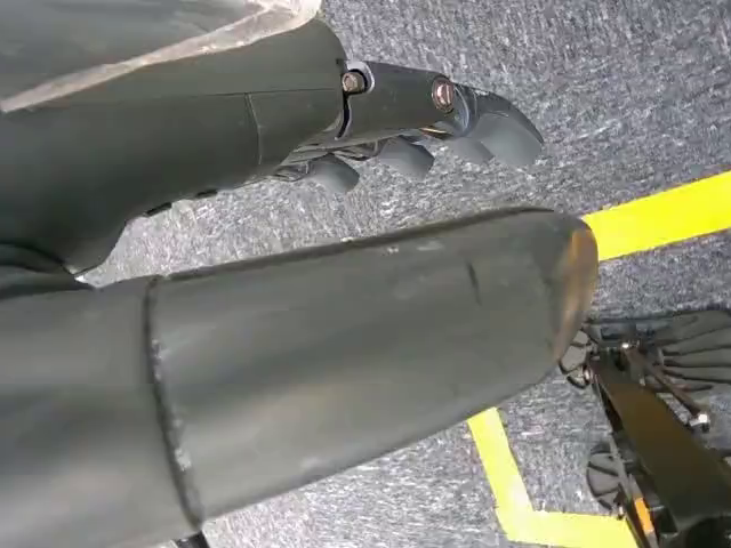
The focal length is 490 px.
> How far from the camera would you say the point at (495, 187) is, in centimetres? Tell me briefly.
Along the camera's viewing axis, the point at (495, 187) is 64.1 centimetres out.
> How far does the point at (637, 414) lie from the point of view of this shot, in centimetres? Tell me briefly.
From the lens, the point at (637, 414) is about 39.1 centimetres away.
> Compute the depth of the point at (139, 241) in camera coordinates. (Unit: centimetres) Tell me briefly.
The camera sees the point at (139, 241) at a depth of 119.6 centimetres.
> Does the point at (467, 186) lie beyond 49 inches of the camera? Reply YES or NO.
NO
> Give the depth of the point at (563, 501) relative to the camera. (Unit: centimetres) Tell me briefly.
The point at (563, 501) appears at a camera distance of 70.4 centimetres.
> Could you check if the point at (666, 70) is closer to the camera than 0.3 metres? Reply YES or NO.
NO
